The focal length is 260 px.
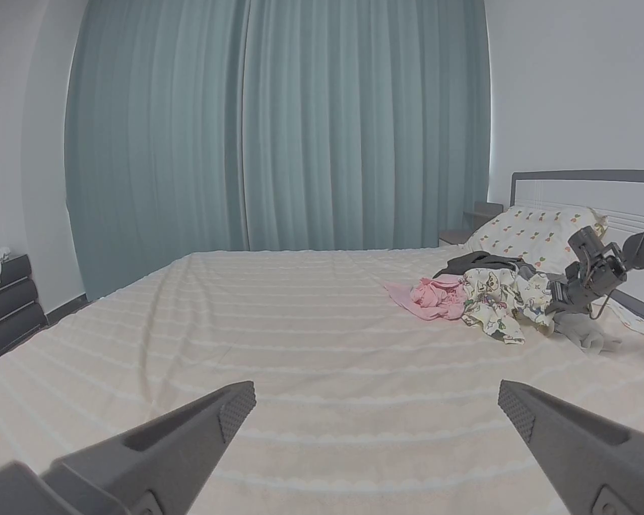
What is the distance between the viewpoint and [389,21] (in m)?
1.314

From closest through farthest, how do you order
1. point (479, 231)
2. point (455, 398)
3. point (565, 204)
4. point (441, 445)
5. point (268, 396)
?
point (441, 445)
point (455, 398)
point (268, 396)
point (565, 204)
point (479, 231)

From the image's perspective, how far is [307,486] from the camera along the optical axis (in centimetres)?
26.6

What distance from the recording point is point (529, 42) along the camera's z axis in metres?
0.879

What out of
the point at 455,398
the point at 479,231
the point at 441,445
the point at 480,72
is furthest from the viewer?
the point at 480,72

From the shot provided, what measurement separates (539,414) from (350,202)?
1651 mm

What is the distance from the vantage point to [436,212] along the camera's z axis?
5.582 feet

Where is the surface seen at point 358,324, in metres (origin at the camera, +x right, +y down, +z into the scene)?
(0.090, 0.175, 0.664)

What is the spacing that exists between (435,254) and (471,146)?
94.9cm

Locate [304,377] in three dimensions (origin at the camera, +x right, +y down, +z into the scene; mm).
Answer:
(-40, 228, 481)

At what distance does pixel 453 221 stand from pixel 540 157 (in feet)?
2.631

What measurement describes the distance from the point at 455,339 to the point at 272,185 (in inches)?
56.04

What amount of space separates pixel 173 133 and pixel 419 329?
1.901 meters

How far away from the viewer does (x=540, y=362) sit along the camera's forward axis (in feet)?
1.281

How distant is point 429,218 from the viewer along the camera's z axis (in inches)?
67.24

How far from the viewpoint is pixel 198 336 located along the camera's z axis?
0.646 meters

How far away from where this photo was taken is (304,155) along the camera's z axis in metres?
1.594

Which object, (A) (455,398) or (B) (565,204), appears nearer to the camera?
(A) (455,398)

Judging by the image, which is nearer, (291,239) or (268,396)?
(268,396)

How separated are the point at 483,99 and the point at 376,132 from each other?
82.3cm

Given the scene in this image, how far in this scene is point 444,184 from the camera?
5.423ft

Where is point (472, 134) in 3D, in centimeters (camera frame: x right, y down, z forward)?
(102.4, -87.9, 151.9)

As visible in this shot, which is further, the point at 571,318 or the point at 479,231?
the point at 479,231
